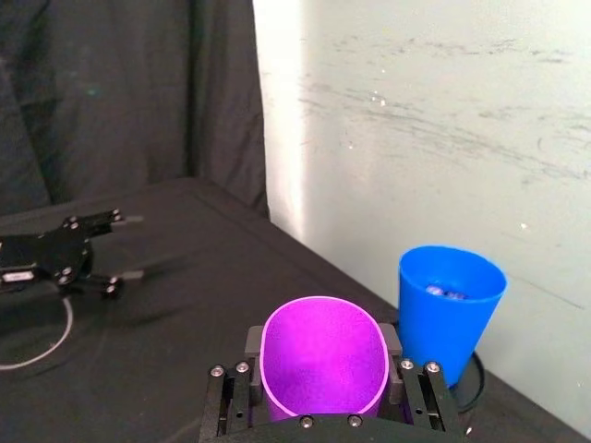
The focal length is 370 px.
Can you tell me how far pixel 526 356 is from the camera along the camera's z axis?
0.618m

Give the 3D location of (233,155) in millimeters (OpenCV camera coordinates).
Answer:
(-152, -165, 901)

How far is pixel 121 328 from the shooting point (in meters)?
0.425

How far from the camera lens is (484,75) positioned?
55.1 cm

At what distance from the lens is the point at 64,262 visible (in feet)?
1.140

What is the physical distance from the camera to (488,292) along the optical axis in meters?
0.232

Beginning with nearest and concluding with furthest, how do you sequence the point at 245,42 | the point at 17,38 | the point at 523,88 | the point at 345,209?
the point at 523,88 → the point at 17,38 → the point at 245,42 → the point at 345,209

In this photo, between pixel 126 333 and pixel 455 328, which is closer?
pixel 455 328

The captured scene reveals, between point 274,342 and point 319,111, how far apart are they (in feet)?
2.681

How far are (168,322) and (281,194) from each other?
30.90 inches

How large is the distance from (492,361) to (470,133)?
0.425 metres

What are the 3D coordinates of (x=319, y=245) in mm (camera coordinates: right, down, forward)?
(74, 71, 1076)

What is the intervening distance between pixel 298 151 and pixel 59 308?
0.723 metres

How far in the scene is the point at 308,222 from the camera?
3.573 feet

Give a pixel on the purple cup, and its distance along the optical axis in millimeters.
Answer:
(322, 358), 173 millimeters

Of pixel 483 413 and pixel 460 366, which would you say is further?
pixel 483 413

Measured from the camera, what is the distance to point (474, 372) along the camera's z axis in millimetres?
255

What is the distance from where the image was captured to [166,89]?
76.8 centimetres

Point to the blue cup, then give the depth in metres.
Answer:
(447, 310), 0.204 metres
